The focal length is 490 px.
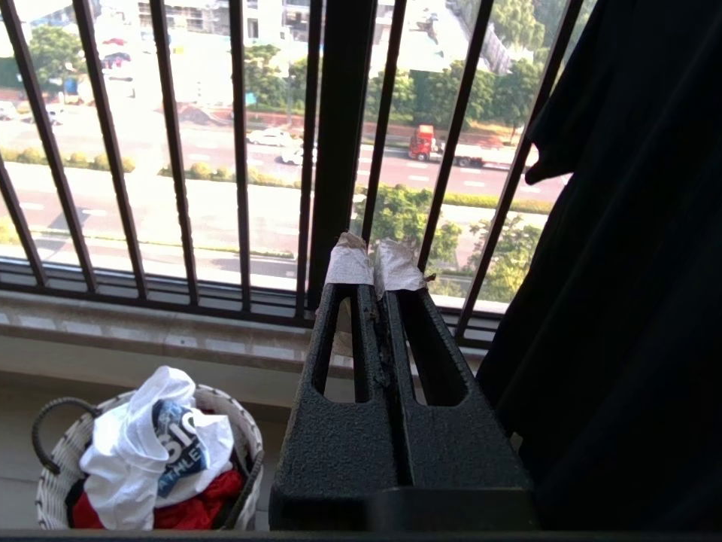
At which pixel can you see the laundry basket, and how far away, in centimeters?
[61,463], 84.7 centimeters

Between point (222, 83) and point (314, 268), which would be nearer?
point (222, 83)

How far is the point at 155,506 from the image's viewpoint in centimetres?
74.6

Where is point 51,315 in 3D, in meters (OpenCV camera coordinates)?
(-0.746, 0.108, 1.138)

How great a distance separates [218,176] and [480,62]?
52.4 centimetres

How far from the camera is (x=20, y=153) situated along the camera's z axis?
949 millimetres

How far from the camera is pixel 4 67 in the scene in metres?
0.834

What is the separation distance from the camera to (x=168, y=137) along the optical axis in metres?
0.892

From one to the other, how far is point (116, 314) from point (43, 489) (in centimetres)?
45.5

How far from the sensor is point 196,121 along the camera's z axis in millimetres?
889

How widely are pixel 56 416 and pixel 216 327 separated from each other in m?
0.516

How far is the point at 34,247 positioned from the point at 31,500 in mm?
581

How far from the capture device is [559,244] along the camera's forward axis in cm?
54.6

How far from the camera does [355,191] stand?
99.4 cm

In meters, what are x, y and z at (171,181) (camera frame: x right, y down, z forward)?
(-0.385, -0.181, 0.979)

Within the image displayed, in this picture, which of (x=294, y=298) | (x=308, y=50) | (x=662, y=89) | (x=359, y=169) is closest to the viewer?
(x=662, y=89)

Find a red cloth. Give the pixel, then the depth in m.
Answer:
[185, 512], 0.763 m

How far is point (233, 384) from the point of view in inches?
47.77

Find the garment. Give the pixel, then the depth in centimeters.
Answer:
(147, 444), 76.8 centimeters

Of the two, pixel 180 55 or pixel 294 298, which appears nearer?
pixel 180 55
